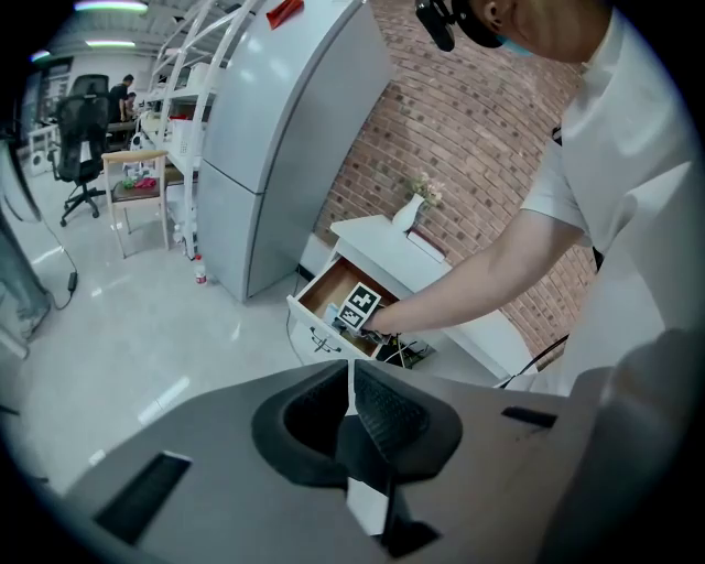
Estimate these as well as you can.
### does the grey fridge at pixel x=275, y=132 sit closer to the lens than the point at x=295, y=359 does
Yes

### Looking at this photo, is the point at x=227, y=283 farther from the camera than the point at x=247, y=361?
Yes

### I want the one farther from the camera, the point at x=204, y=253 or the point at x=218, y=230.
The point at x=204, y=253

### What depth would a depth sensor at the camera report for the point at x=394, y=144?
31.6 in

